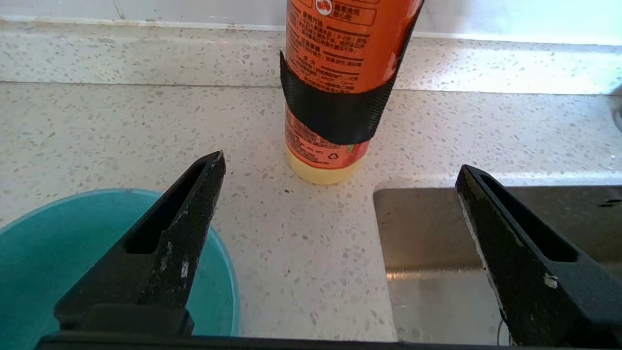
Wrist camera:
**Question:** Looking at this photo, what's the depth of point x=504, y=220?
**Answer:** 89 mm.

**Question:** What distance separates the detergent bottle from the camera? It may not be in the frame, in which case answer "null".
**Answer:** 140 mm.

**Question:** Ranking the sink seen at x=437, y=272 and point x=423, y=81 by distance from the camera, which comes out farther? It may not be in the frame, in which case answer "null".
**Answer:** The sink seen at x=437, y=272.

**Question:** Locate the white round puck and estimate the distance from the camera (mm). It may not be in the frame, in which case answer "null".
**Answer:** null

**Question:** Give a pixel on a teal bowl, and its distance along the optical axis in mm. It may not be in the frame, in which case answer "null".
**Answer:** x=39, y=268, 149 mm

